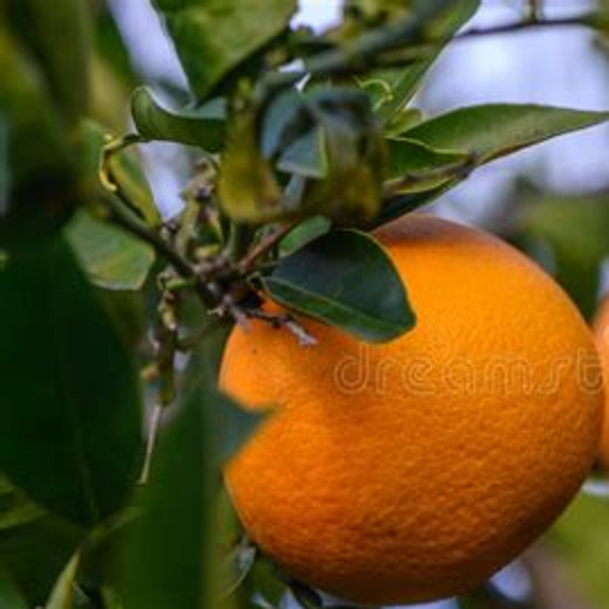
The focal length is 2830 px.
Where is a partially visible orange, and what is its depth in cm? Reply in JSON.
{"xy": [419, 424], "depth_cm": 56.8}
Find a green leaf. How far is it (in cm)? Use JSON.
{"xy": [501, 127], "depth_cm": 60.0}
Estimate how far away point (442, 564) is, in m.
0.589
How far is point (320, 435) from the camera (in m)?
0.569
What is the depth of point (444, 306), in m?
0.573
